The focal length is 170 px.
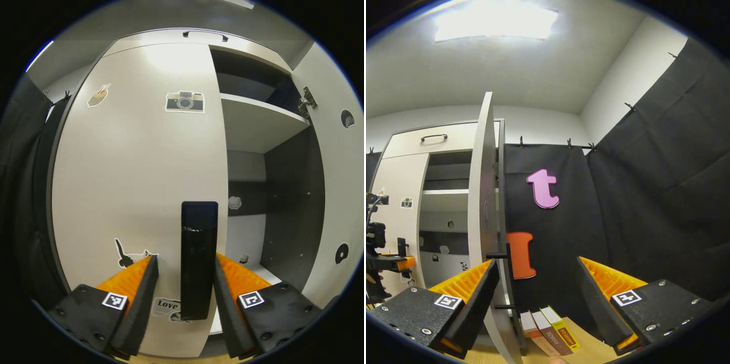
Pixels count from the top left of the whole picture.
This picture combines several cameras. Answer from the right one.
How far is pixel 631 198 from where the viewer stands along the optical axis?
95.2 cm

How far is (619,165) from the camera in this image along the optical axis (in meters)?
1.10

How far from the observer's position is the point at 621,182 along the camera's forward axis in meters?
1.06

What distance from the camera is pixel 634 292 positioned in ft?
0.21

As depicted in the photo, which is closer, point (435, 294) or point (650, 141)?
point (435, 294)

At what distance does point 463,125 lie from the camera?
0.42 metres

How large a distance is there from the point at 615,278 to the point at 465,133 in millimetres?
492

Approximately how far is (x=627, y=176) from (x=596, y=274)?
41.43 inches

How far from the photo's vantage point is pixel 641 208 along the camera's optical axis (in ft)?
2.84

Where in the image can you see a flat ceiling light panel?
(495, 22)

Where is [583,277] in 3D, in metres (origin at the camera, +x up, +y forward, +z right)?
(-0.089, 0.111, 0.031)

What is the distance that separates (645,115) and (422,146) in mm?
1233

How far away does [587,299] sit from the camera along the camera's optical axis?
0.09 metres

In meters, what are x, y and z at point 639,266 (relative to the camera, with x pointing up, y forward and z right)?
(-0.563, 0.731, 0.559)

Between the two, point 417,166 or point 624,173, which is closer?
point 417,166

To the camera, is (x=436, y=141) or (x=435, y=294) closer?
(x=435, y=294)

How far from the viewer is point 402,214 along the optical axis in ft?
0.83

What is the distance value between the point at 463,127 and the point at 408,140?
0.629 feet
